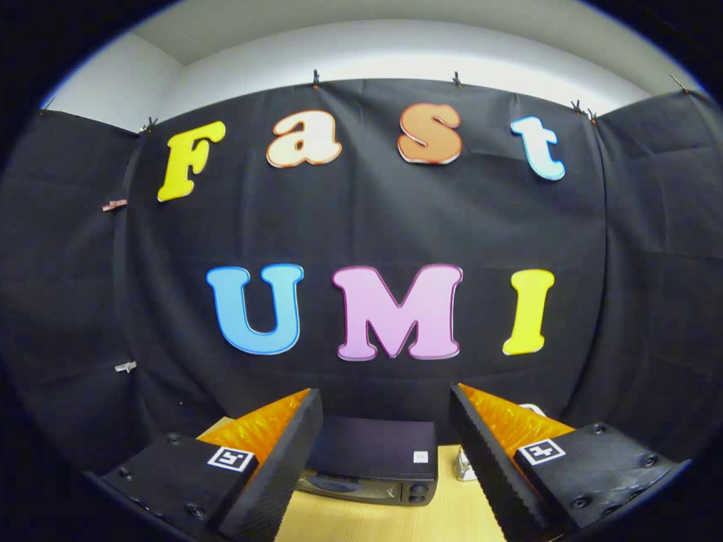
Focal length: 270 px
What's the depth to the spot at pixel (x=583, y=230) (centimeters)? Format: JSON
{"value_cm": 66.7}
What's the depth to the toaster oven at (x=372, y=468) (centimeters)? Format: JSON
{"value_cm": 41.3}
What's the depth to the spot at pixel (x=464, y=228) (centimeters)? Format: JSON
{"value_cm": 71.1}
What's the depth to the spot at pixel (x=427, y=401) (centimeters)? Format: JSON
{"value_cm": 74.3}
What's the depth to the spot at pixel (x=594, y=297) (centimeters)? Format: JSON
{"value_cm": 67.4}
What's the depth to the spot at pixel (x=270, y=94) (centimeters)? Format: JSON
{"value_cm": 73.4}
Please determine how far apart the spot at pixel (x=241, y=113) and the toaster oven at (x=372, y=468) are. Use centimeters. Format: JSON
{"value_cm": 126.5}
